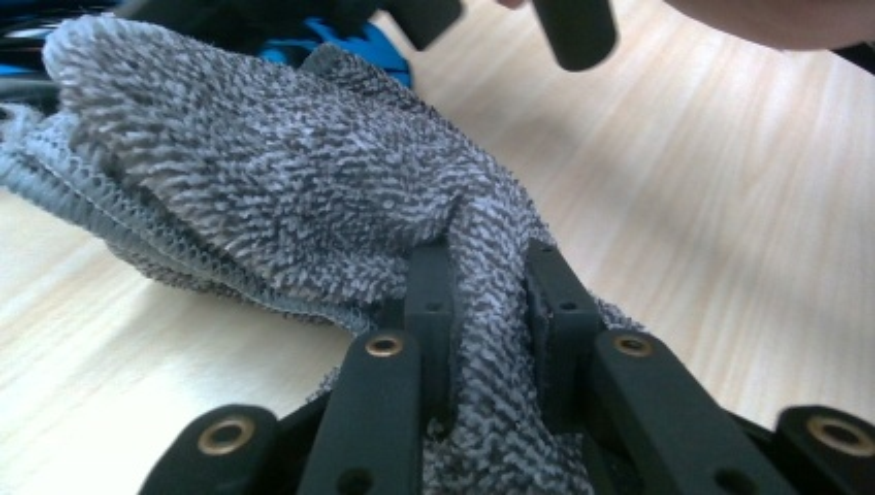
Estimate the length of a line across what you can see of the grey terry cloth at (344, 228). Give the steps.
Actual size: about 5.7 cm
Edges: (283, 313), (431, 109)
Size in pixels = sqrt((431 - 283)^2 + (313 - 109)^2) = 252 px
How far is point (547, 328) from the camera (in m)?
0.07
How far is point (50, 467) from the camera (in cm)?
9.4
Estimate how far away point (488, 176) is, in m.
0.10
